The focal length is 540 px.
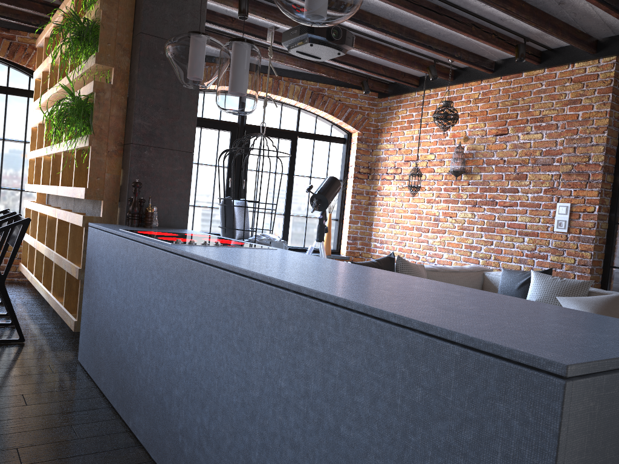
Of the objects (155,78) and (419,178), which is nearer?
(155,78)

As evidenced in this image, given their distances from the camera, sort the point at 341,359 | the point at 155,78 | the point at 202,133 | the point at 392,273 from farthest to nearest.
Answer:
1. the point at 202,133
2. the point at 155,78
3. the point at 392,273
4. the point at 341,359

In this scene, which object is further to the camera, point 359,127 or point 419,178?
point 359,127

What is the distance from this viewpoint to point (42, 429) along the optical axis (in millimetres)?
2267

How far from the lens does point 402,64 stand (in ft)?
17.7

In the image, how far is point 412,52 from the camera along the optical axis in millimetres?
5324

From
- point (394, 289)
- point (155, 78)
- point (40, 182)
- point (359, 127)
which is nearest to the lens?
point (394, 289)

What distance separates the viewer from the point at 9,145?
3815cm

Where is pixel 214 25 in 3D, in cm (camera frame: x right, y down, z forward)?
(-84, -187, 478)

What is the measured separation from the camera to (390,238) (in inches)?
258

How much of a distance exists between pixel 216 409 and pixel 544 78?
15.1ft

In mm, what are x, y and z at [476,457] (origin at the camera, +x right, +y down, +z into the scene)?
(270, 359, 869)

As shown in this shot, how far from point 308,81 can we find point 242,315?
5478mm

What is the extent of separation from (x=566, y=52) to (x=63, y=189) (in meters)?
4.36

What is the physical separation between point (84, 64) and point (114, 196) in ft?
2.96

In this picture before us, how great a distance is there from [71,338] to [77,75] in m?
1.78

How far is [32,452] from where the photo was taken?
207cm

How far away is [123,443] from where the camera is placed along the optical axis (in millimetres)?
2213

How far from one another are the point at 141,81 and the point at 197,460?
236cm

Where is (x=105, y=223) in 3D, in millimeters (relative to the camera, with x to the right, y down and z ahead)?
(-1225, -70, 3219)

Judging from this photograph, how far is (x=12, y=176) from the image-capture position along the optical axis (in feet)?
126

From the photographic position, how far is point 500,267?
5.26m

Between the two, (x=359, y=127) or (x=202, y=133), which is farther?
(x=202, y=133)
